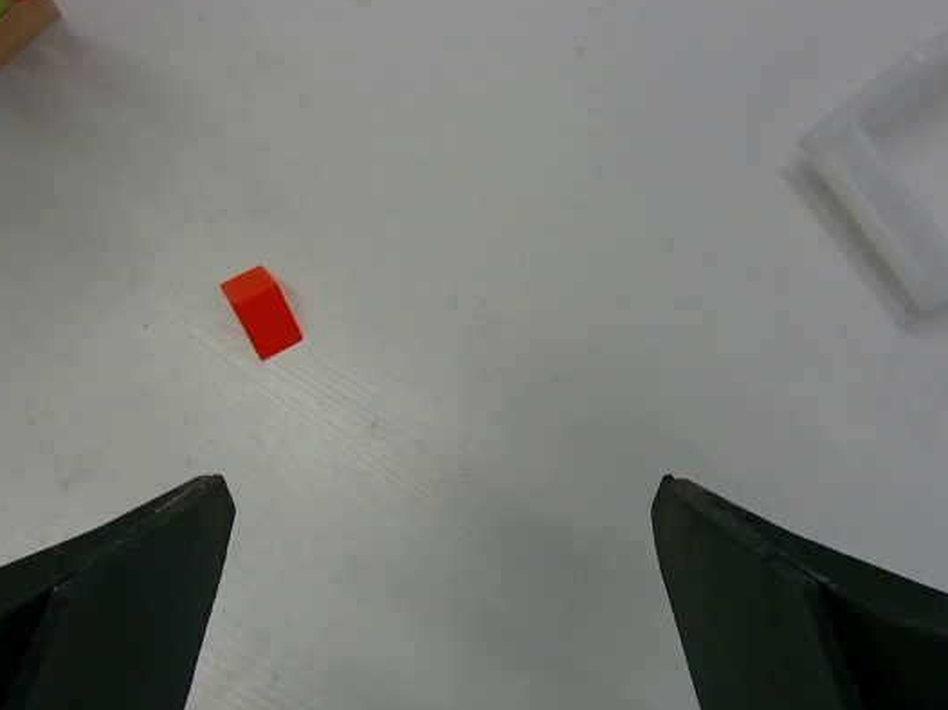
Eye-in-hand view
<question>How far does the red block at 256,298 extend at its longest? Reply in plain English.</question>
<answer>It's about 4.4 cm long.</answer>
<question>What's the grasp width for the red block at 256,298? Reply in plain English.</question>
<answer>Roughly 2.4 cm.</answer>
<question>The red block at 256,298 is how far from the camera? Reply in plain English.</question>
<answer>35.1 cm, roughly.</answer>
